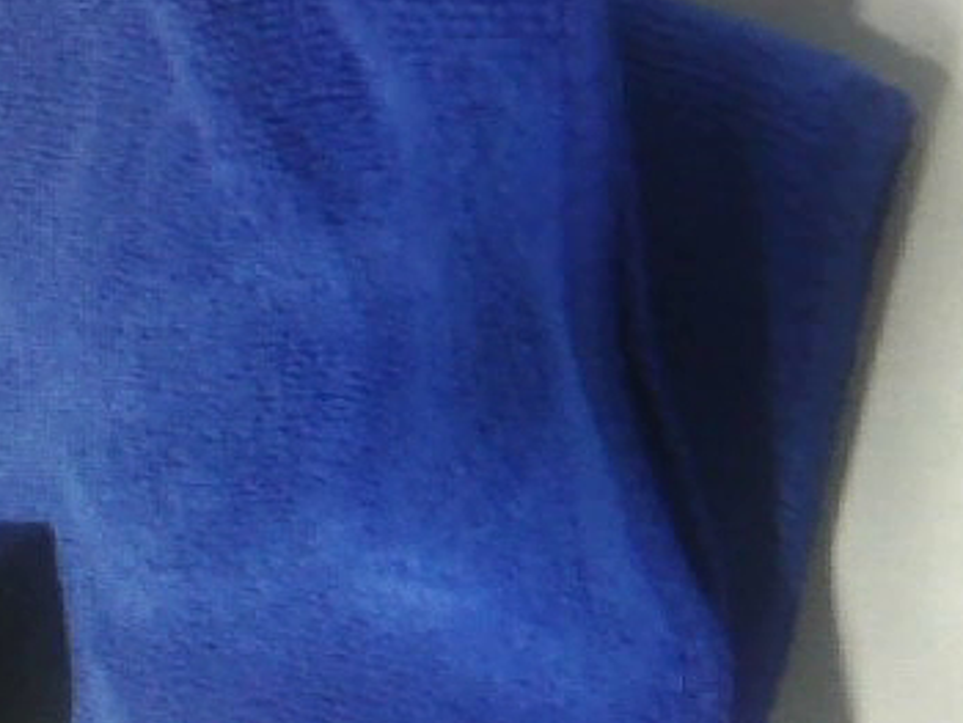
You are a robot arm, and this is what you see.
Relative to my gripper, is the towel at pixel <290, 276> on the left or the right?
left
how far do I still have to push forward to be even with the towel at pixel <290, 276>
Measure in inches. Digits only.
1.1
